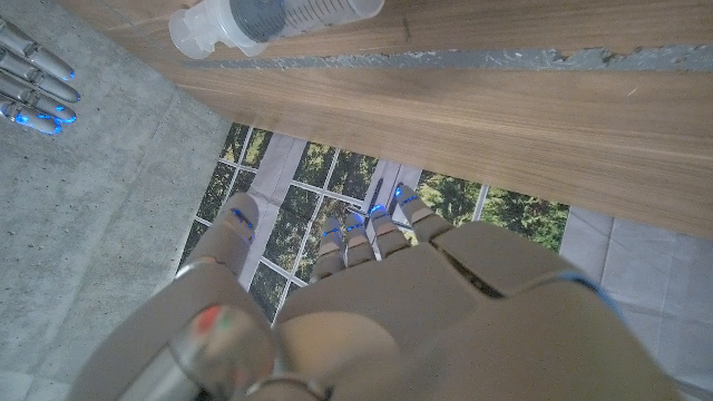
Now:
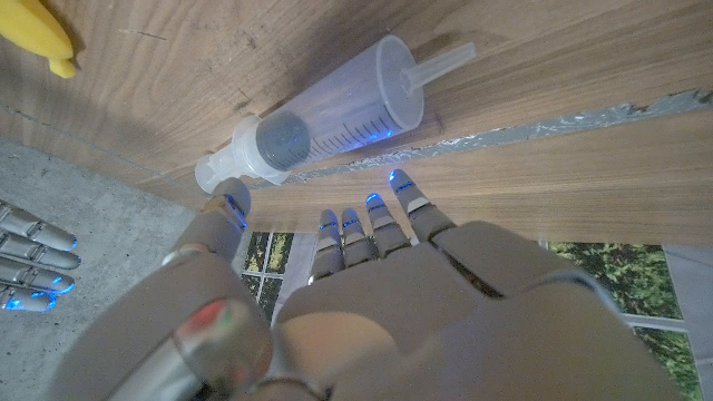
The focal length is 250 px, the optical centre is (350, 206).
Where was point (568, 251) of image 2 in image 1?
[501, 197]
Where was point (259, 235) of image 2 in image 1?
[238, 127]
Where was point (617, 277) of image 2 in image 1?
[528, 224]
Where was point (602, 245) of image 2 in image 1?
[528, 197]
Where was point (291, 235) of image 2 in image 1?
[270, 134]
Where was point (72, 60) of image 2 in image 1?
out of view
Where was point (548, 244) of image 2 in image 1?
[489, 188]
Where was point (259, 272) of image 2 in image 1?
[234, 163]
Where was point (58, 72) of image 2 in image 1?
out of view
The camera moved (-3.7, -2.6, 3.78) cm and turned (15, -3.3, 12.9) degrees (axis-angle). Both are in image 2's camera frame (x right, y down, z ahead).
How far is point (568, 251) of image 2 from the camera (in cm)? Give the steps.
Match in image 1: (501, 197)
Lens distortion: small
With the camera's turn undone = (501, 197) rotated by (-15, 3.3, -12.9) degrees = (524, 226)
Shift in x = 524 - 568 = -44 px
Pixels from centre = 524 - 350 = 174 px
Depth = (focal length · move right - pixels from centre · move ahead) / shift = (250 · (-3.7) - 174 · 3.78) / (-44) = (-925 - 657.72) / (-44) = -1582.72 / (-44) = 36.0 cm
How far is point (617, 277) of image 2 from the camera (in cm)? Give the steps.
Match in image 1: (528, 224)
Lens distortion: small
With the camera's turn undone = (528, 224) rotated by (-15, 3.3, -12.9) degrees = (564, 248)
Shift in x = 564 - 617 = -53 px
Pixels from centre = 564 - 350 = 214 px
Depth = (focal length · move right - pixels from centre · move ahead) / shift = (250 · (-3.7) - 214 · 3.78) / (-53) = (-925 - 808.92) / (-53) = -1733.92 / (-53) = 32.7 cm
